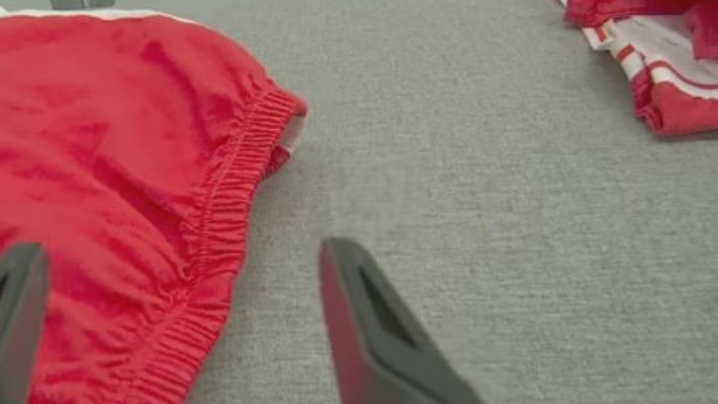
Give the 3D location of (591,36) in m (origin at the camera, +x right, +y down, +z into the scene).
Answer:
(0.108, -0.080, 0.374)

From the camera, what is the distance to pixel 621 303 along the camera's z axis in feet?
0.776

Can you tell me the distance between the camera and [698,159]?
29.5cm

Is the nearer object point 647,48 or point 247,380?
point 247,380

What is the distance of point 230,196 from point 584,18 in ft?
0.774

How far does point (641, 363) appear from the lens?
0.722 feet

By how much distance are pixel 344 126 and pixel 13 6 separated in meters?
0.619

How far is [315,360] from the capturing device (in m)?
0.209

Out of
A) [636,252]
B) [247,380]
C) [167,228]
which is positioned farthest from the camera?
[636,252]

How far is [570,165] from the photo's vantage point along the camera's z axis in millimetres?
289

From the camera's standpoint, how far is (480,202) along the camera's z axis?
26.9cm

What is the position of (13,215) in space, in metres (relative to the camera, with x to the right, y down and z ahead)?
(-0.110, 0.005, 0.202)

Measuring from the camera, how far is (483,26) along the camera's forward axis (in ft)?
1.288

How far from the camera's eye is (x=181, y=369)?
17.7cm

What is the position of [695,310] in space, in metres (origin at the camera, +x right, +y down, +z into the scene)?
(0.097, 0.032, 0.236)

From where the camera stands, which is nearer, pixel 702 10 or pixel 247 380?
pixel 247 380

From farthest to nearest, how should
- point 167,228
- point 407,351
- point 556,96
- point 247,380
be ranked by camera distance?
point 556,96 > point 167,228 > point 247,380 > point 407,351

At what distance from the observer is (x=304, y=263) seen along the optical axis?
0.783 feet

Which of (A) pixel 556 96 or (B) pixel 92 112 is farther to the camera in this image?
(A) pixel 556 96

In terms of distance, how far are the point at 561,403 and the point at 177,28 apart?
0.222m

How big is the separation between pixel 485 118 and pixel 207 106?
0.390ft

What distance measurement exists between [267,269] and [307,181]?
0.050 m

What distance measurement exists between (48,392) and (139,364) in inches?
0.98
